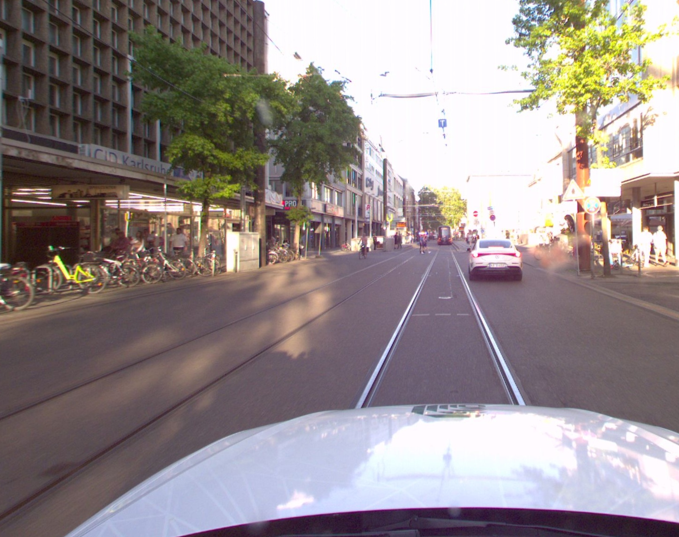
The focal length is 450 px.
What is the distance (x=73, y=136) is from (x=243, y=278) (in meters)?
7.94

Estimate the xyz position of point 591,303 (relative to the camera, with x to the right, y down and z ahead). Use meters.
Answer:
(5.74, 0.82, 9.43)

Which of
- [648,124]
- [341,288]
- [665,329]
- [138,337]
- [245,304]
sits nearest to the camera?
[665,329]

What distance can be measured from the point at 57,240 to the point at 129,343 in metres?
15.1

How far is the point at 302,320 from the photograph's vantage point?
30.0ft

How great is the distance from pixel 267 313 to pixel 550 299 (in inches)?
254

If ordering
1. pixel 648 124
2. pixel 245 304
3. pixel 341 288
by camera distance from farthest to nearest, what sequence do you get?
pixel 648 124, pixel 341 288, pixel 245 304

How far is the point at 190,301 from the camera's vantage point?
39.3 ft

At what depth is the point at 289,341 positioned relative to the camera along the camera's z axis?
7.37 m

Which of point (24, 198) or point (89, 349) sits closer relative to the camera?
point (89, 349)

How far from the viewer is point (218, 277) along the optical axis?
17830 millimetres

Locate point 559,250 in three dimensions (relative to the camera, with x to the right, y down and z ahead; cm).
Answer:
(1191, -89, 2253)

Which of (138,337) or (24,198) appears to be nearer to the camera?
(138,337)

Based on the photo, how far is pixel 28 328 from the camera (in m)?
8.99

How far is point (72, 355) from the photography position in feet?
23.1

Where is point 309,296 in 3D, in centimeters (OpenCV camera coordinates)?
(-66, 70, 1273)

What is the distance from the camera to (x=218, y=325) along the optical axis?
898cm

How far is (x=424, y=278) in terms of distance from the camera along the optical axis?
53.4 ft

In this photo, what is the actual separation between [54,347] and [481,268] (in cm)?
1072

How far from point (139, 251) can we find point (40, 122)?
5110 mm

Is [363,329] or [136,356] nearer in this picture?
[136,356]

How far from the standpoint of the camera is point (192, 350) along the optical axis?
23.2 feet

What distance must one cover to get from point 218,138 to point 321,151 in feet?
26.8
